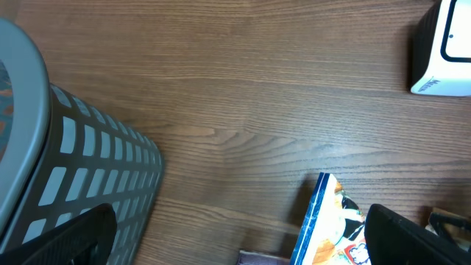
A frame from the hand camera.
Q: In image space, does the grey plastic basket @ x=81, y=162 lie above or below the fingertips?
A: In the image, the grey plastic basket @ x=81, y=162 is above the fingertips.
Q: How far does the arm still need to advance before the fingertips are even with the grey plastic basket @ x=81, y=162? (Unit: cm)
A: Estimated 8.4 cm.
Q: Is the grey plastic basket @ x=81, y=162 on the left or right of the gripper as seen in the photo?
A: It's left for the grey plastic basket @ x=81, y=162.
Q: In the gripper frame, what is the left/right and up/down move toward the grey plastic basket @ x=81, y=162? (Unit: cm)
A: It's 12.0 cm to the left and 2.9 cm down in the gripper's frame.
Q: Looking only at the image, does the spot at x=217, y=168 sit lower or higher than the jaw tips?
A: The spot at x=217, y=168 is higher in the image.
